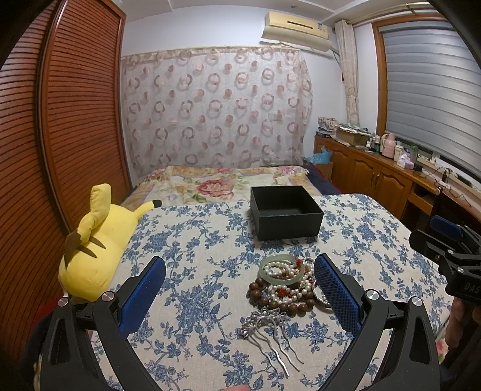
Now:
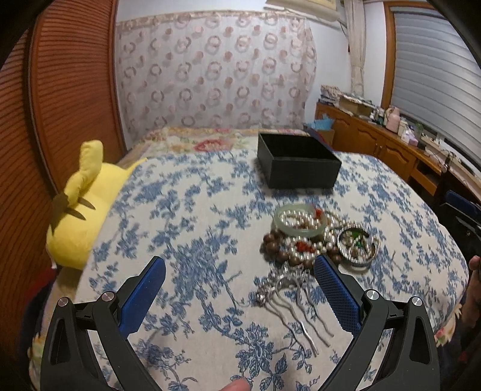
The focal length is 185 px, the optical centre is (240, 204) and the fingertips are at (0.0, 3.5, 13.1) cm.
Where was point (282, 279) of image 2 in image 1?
[261, 319]
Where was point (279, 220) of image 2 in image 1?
[264, 271]
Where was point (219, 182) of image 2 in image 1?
[215, 234]
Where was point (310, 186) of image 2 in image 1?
[295, 236]
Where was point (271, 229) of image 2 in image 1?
[256, 278]
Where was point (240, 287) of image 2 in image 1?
[228, 324]
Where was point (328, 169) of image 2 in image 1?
[310, 220]
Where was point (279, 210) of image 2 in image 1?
[265, 261]
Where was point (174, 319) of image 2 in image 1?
[177, 346]
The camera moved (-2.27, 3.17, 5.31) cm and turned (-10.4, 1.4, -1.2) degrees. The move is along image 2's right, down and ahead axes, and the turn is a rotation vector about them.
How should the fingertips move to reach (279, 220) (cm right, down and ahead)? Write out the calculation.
Same point in image 1: (264, 271)
Lens distortion: small
With the camera's turn undone = (264, 271) rotated by (10.4, -1.4, 1.2) degrees = (257, 235)
Parallax in x = 257 - 279 = -22 px
Pixels from centre = 257 - 240 = 17 px
Depth = (focal length × move right - pixels from centre × move ahead) / parallax = (185 × (-2.27) - 17 × 5.31) / (-22) = (-419.95 - 90.27) / (-22) = -510.22 / (-22) = 23.2 cm
Right of the camera = (x - centre x) × depth / focal length = (279 - 240) × 23.2 / 185 = 4.9 cm
Down from the camera = (y - centre y) × depth / focal length = (220 - 204) × 23.2 / 185 = 2.0 cm
From the fingertips = (right, down, depth) - fingertips = (4.9, 2.0, 23.2) - (0.0, 3.5, 13.1) = (4.9, -1.5, 10.1) cm
Between the fingers? no
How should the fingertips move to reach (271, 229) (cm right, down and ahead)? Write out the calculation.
Same point in image 1: (256, 278)
Lens distortion: small
With the camera's turn undone = (256, 278) rotated by (10.4, -1.4, 1.2) degrees = (250, 241)
Parallax in x = 250 - 271 = -21 px
Pixels from centre = 250 - 240 = 10 px
Depth = (focal length × move right - pixels from centre × move ahead) / parallax = (185 × (-2.27) - 10 × 5.31) / (-21) = (-419.95 - 53.1) / (-21) = -473.05 / (-21) = 22.5 cm
Right of the camera = (x - centre x) × depth / focal length = (271 - 240) × 22.5 / 185 = 3.8 cm
Down from the camera = (y - centre y) × depth / focal length = (229 - 204) × 22.5 / 185 = 3.0 cm
From the fingertips = (right, down, depth) - fingertips = (3.8, 3.0, 22.5) - (0.0, 3.5, 13.1) = (3.8, -0.5, 9.4) cm
Between the fingers? no
